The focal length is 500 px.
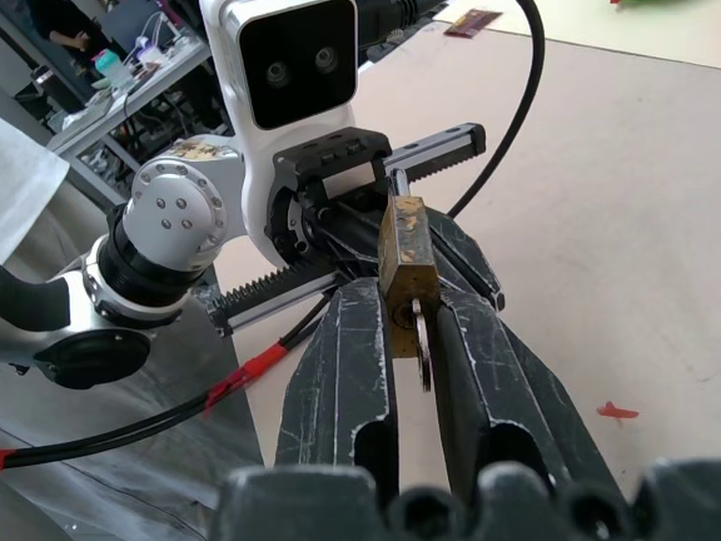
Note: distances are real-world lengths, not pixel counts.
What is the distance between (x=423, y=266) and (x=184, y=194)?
193 mm

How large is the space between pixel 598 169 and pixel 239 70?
0.247m

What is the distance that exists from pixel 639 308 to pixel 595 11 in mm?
349

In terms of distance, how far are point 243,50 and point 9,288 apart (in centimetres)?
21.8

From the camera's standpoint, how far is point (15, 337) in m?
0.277

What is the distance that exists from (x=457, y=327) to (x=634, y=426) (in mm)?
170

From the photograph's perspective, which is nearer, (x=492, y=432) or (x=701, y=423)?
(x=492, y=432)

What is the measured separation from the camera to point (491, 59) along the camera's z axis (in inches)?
19.63

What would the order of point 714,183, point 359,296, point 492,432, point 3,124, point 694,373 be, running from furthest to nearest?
point 3,124, point 714,183, point 694,373, point 359,296, point 492,432

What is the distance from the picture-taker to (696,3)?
0.384m

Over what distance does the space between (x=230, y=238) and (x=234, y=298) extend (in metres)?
0.106

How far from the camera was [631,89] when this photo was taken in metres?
0.352

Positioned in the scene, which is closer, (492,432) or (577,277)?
(492,432)

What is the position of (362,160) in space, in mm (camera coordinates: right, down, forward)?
(1, -37, 168)

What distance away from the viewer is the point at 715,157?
0.273 meters

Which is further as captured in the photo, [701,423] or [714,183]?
[714,183]

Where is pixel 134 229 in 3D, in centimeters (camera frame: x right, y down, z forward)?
(-12.2, -2.2, 26.9)

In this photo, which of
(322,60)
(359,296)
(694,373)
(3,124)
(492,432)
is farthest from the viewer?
(3,124)

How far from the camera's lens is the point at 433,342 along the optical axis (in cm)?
9.1

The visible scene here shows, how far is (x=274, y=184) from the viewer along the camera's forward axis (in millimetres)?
184

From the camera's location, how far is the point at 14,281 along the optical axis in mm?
284

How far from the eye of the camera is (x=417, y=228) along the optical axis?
0.099m

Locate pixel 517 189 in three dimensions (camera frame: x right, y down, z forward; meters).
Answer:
(0.108, -0.056, 0.338)
